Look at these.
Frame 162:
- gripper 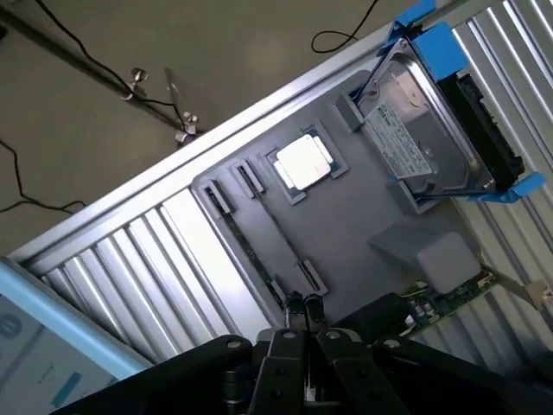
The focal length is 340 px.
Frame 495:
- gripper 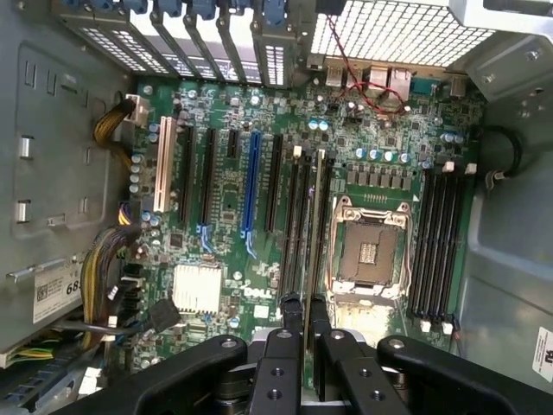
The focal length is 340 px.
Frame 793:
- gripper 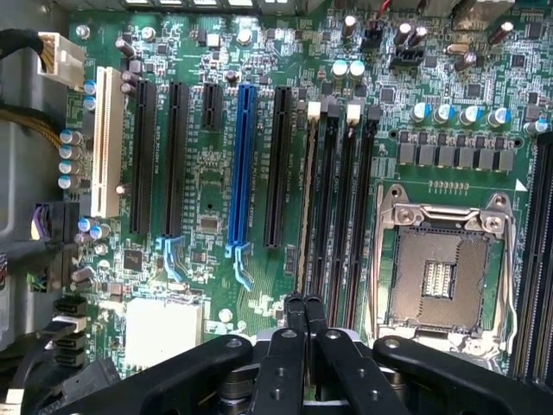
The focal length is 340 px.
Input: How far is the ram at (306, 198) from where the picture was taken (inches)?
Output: approximately 7.7 inches
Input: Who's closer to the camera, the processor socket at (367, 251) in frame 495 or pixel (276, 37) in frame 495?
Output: pixel (276, 37) in frame 495
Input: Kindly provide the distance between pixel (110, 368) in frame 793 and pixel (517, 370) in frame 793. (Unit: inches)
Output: approximately 8.7 inches
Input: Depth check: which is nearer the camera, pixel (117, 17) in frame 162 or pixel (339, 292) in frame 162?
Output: pixel (339, 292) in frame 162
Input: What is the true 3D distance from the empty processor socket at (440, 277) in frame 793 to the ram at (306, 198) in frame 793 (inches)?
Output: approximately 3.5 inches
